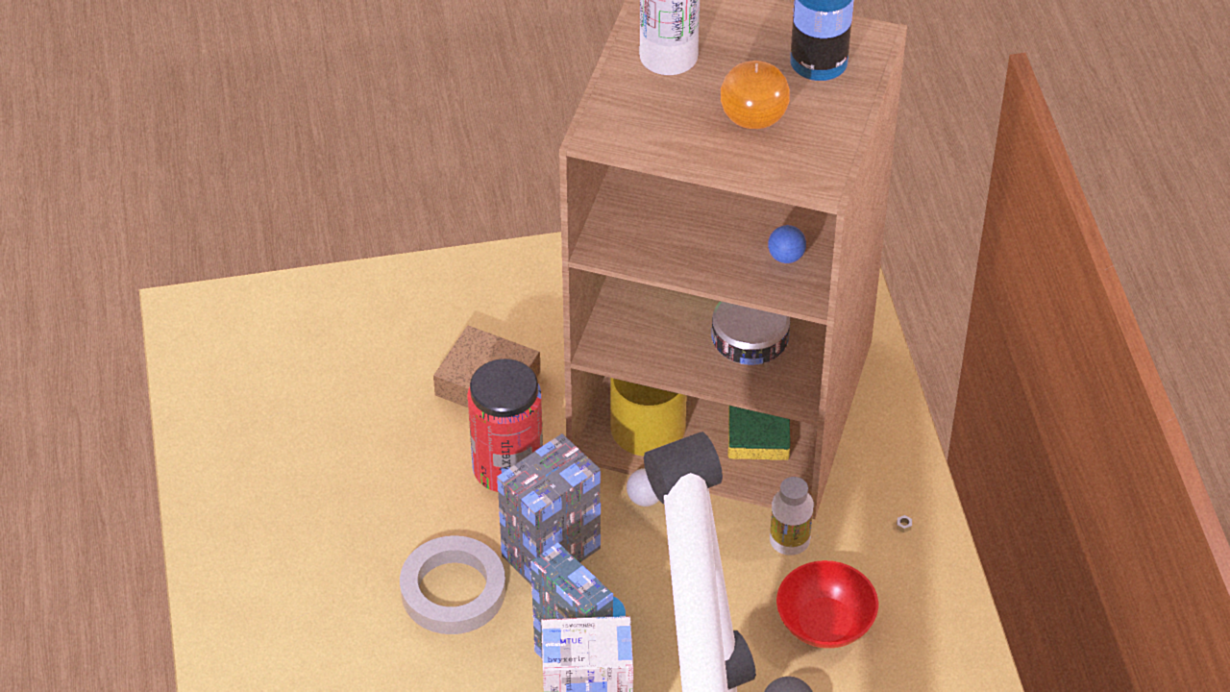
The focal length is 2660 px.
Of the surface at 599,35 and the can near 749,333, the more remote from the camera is the surface at 599,35.
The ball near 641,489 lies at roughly 2.96 meters from the camera.
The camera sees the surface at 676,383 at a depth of 2.89 meters.
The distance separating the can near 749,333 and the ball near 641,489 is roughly 0.22 meters.
